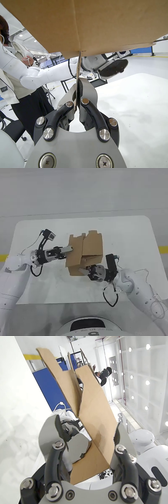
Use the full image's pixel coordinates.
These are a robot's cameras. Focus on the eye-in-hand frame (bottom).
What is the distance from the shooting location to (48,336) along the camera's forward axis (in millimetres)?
3556

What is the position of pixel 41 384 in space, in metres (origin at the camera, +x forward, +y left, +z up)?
(1.100, 0.449, 0.373)

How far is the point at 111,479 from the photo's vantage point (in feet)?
1.306

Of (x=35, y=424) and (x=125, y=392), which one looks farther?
(x=125, y=392)

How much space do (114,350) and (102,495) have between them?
798.9cm

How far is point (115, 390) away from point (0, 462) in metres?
7.635

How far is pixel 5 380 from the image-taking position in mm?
372

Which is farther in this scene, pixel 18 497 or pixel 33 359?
pixel 33 359

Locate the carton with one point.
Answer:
(90, 400)

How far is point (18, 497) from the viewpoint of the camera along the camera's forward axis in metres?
0.280

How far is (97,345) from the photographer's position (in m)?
6.254

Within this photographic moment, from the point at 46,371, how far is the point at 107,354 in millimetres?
6799

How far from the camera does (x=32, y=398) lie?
0.510 metres

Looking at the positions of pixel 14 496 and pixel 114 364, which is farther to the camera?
pixel 114 364

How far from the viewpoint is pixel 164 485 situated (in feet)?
0.899

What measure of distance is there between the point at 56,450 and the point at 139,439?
530 millimetres

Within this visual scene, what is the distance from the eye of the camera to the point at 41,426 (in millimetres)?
514

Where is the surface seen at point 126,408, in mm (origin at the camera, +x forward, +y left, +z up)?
(7269, -3150, 857)
